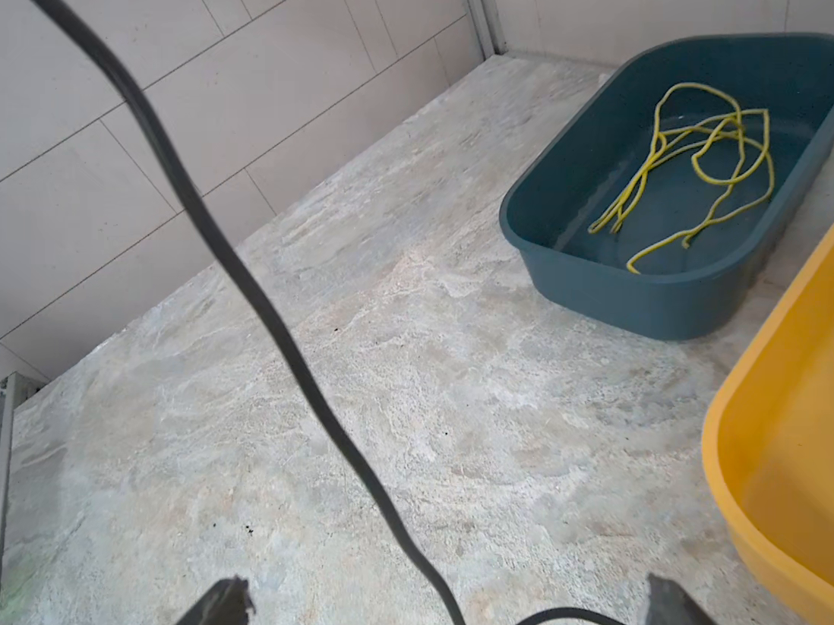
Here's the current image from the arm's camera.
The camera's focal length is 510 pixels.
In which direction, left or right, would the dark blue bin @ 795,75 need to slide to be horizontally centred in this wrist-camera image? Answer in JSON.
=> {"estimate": "left"}
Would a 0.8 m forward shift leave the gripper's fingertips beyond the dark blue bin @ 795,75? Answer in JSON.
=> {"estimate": true}
